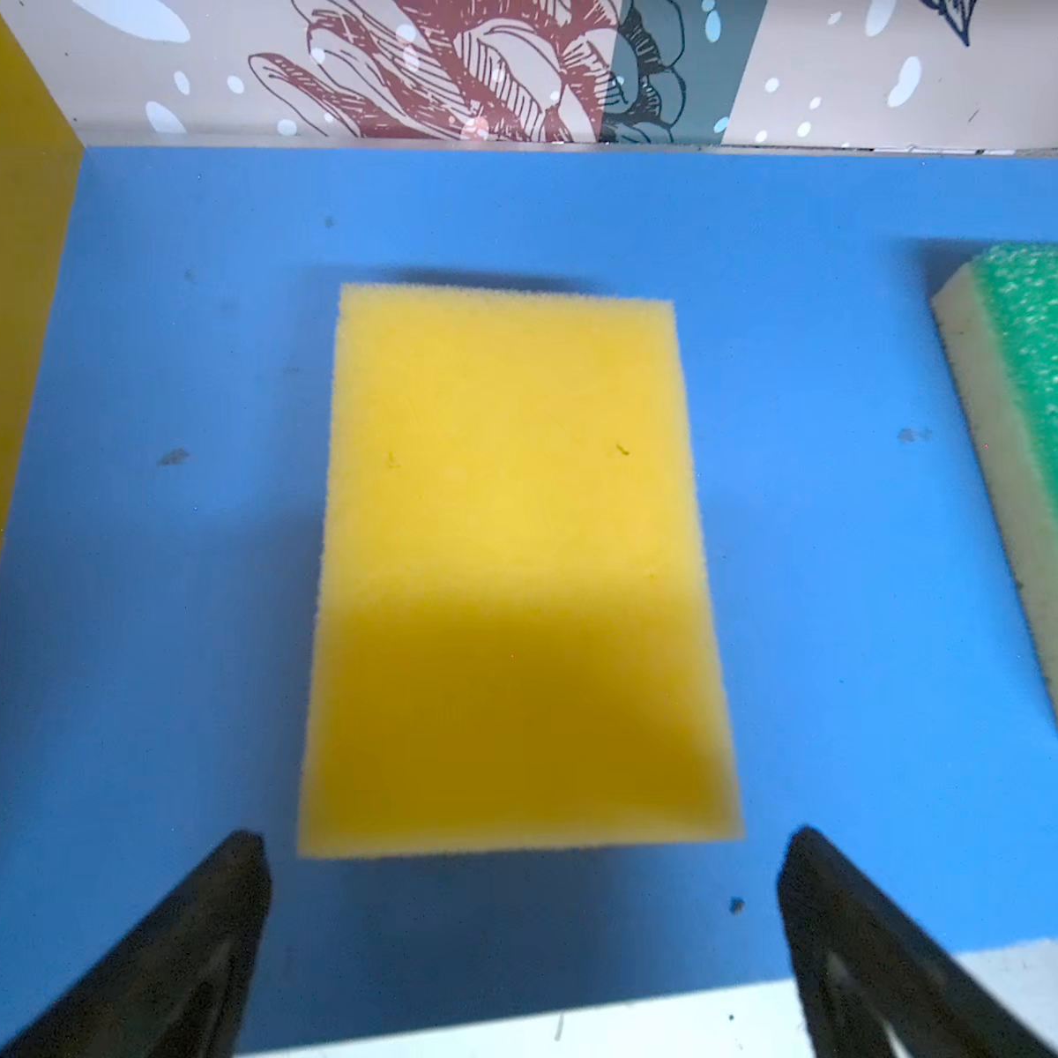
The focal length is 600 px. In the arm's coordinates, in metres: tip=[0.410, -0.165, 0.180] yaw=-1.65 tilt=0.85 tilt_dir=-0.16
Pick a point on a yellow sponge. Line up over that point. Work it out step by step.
Yellow sponge: pixel (519, 711)
Spot straight below the gripper: (514, 860)
Offset right in the image ~ 0.000 m
Offset up in the image ~ 0.021 m
Image right, in the arm's axes = (cos(yaw), sin(yaw)) = (cos(-1.65), sin(-1.65)) = (-0.079, -0.997)
Image up, in the arm's axes = (-sin(yaw), cos(yaw)) = (0.997, -0.079)
Move = offset right * image right + offset up * image up = 0.000 * (-0.079, -0.997) + 0.021 * (0.997, -0.079) = (0.021, -0.002) m
Target = tip + move = (0.410, -0.165) + (0.021, -0.002) = (0.431, -0.167) m
Distance to move = sqrt(0.021**2 + (-0.002)**2) = 0.021 m
Lined up to begin with (within 0.02 m)? 0.021 >= 0.02, so no
